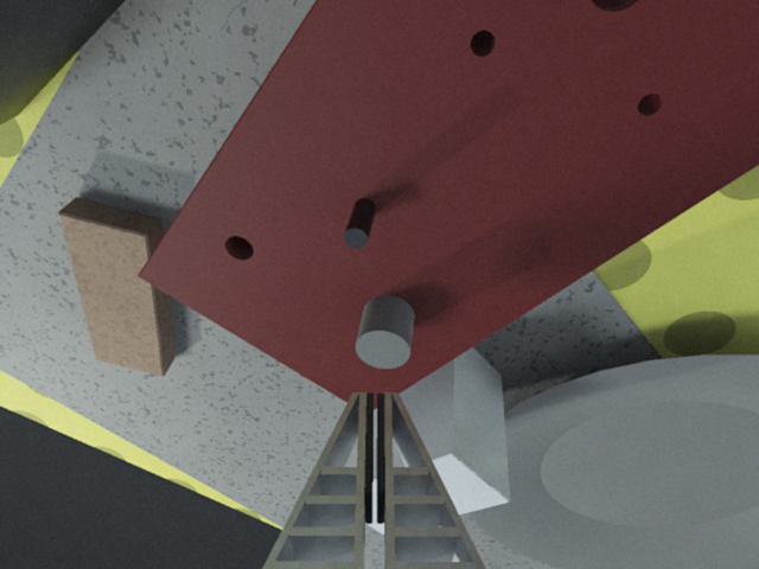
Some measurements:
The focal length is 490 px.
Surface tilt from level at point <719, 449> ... 0 degrees
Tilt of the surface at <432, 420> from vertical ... 0 degrees
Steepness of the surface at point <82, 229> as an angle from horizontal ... 0 degrees
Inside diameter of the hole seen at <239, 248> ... 1 cm
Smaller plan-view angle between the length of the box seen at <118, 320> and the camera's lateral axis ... 78 degrees
